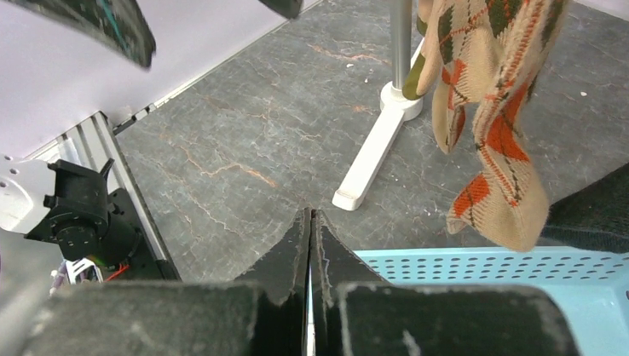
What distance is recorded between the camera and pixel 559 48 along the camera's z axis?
51.8 cm

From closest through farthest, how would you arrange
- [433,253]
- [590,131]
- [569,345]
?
1. [569,345]
2. [433,253]
3. [590,131]

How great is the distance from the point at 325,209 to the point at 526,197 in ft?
1.070

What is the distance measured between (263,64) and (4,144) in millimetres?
469

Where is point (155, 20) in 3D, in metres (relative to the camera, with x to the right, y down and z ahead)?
(-0.277, -0.274, 0.636)

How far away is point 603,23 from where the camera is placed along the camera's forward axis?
52.3 cm

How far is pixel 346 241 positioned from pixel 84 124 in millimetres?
545

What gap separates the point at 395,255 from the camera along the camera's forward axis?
335 mm

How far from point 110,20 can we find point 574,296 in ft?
1.410

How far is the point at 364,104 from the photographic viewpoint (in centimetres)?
54.6

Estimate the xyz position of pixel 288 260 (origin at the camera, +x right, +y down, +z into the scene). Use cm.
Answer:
(-0.6, 2.1, 9.2)

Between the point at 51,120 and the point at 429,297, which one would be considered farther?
the point at 51,120

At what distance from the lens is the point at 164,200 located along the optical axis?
0.537m

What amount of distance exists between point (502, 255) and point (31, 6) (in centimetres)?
34.8

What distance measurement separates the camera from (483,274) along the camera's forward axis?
35.4 cm

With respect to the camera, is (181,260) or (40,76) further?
(40,76)

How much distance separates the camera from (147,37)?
12.9cm

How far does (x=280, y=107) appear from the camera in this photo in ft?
1.909

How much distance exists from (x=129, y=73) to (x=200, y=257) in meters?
0.406

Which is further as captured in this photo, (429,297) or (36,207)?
(36,207)

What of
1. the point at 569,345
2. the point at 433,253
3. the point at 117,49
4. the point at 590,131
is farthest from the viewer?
the point at 590,131

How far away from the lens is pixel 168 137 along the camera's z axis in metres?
0.605

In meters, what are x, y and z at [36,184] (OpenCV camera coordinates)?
(-0.274, 0.006, 0.359)
